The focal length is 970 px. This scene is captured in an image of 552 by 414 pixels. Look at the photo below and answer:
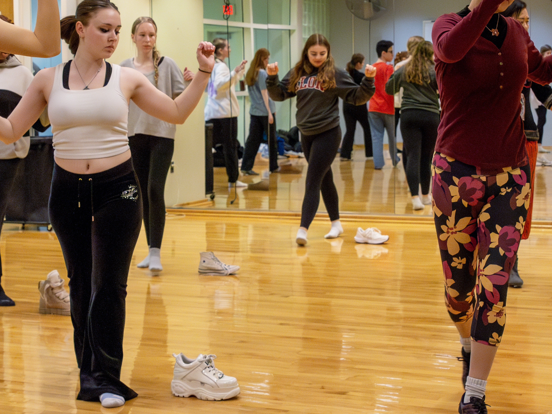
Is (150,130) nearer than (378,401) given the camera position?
No

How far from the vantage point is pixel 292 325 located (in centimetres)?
510

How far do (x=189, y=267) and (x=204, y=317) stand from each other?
1551mm

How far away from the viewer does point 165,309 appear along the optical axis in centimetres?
549

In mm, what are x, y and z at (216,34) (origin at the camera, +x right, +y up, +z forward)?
(-610, 1764, 9828)

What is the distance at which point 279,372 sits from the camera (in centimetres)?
424

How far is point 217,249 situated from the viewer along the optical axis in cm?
763

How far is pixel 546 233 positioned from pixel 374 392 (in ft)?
15.5

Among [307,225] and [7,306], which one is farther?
[307,225]

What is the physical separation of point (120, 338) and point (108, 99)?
3.14 ft

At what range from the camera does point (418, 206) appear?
9148mm

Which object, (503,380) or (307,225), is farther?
(307,225)

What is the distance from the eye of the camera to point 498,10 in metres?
3.06

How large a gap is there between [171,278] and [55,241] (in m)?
1.76

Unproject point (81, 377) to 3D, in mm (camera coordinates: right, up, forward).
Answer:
(-794, -694, 3920)

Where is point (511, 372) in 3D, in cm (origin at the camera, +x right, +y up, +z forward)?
(101, -71, 424)

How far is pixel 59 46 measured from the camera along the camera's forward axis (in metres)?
2.73

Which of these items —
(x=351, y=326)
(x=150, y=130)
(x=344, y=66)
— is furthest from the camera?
(x=344, y=66)

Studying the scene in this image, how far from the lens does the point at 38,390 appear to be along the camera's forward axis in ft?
13.1

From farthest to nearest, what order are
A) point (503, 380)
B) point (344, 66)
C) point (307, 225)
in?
point (344, 66) > point (307, 225) > point (503, 380)

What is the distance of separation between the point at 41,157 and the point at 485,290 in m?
5.77

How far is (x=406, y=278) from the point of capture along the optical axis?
6.39m

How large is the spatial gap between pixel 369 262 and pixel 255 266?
82cm
